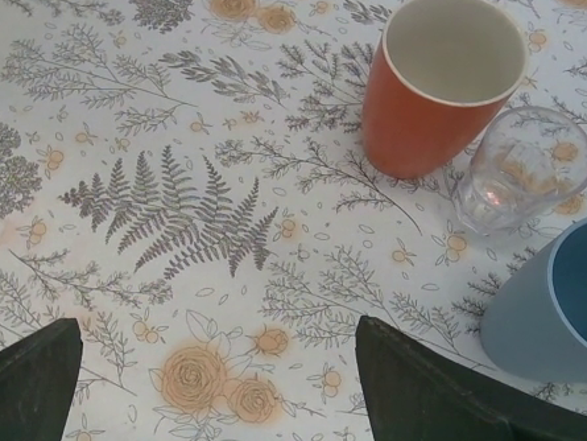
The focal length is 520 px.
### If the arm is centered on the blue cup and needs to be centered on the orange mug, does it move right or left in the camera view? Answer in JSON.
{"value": "left"}

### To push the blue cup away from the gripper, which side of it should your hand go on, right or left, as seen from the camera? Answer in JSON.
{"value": "left"}

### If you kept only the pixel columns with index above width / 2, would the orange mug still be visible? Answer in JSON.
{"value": "yes"}

